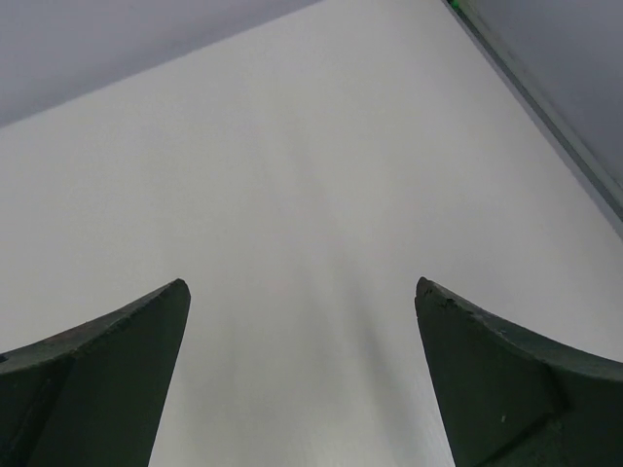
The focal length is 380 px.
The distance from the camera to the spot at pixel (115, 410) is 92 millimeters.
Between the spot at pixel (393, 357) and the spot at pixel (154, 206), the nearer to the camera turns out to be the spot at pixel (393, 357).
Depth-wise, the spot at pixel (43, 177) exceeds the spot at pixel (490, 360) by 323 millimeters.
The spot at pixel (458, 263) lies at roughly 288 millimeters from the camera.
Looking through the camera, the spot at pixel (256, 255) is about 323 millimeters away.
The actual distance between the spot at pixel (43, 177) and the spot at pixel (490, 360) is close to 475 millimeters.
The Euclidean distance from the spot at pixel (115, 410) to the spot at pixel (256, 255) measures 233 millimeters.
